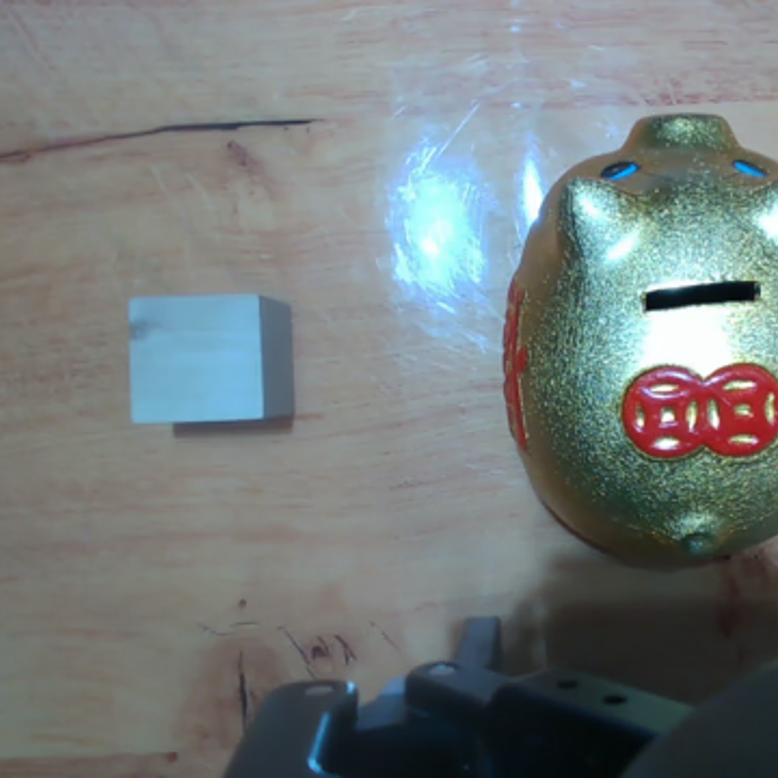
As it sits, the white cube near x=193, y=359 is 0.049 m tall.
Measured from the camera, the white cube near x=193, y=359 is 0.379 m away.
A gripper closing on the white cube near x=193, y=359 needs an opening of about 0.062 m.
